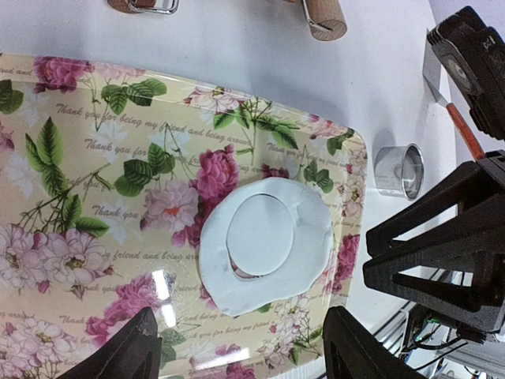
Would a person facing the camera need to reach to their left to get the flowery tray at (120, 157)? no
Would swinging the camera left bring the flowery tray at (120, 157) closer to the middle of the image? yes
